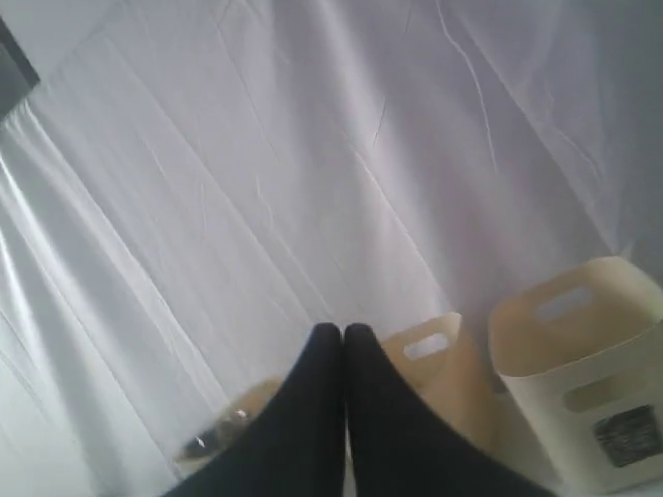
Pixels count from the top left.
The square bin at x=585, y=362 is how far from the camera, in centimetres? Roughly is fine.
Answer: 48
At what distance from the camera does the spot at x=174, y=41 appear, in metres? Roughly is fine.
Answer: 0.90
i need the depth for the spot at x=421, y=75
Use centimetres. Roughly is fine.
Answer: 79
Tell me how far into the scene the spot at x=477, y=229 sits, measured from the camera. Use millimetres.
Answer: 813
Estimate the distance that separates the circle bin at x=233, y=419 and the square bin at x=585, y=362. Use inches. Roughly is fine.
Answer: 23
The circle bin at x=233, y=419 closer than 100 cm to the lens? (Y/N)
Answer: Y
